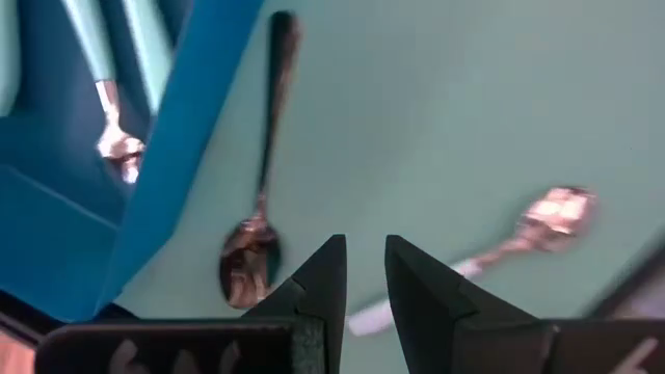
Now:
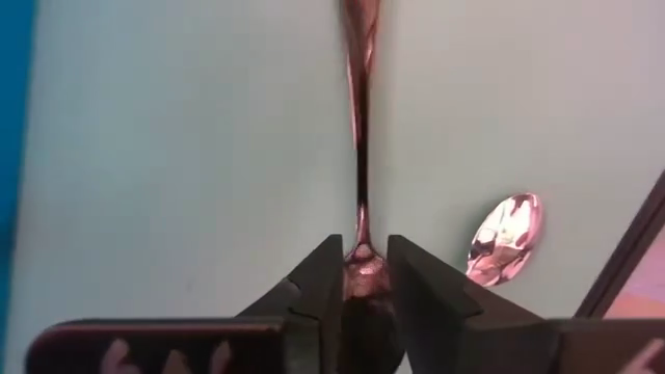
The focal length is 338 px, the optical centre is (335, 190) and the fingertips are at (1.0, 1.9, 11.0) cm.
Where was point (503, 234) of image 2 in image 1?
[551, 216]
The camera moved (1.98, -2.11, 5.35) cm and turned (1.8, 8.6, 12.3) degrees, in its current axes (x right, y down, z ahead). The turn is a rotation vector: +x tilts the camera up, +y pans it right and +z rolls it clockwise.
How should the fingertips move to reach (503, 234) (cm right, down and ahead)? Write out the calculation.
In image 1: (551, 216)
Lens distortion: small
Without the rotation = (551, 216) rotated by (-1.8, -8.6, -12.3) degrees = (487, 186)
Shift in y = 186 - 234 = -48 px
Pixels from centre = 186 - 190 = -4 px
Depth = (focal length · move down - pixels from centre · move ahead) / shift = (338 · (-2.11) - (-4) · 5.35) / (-48) = (-713.18 - (-21.4)) / (-48) = -691.78 / (-48) = 14.4 cm
Right of the camera = (x - centre x) · depth / focal length = (503 - 335) · 14.4 / 338 = 7.2 cm
Down from the camera = (y - centre y) · depth / focal length = (234 - 190) · 14.4 / 338 = 1.9 cm
Offset = (right, down, depth) - fingertips = (7.2, 1.9, 14.4) - (1.0, 1.9, 11.0) = (6.2, 0.0, 3.4) cm
Would the fingertips close on that exact spot? no
